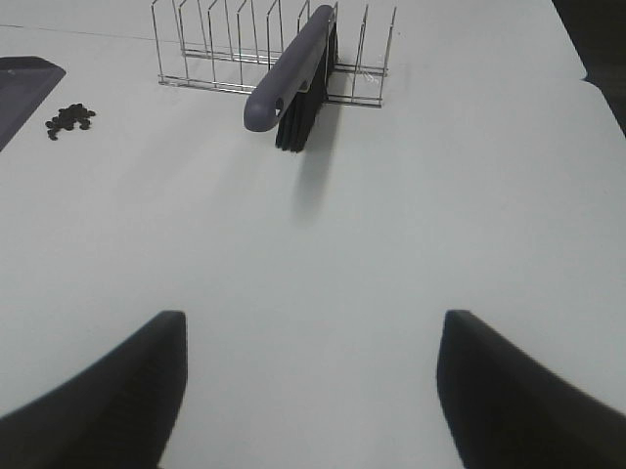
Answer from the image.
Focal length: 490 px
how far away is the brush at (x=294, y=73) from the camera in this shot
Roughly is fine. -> 46 centimeters.
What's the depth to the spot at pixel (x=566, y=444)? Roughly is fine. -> 7 centimeters.
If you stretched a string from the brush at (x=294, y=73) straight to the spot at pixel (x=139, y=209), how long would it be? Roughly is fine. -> 20 centimeters.
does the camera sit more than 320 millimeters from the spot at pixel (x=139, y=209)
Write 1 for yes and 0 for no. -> 1
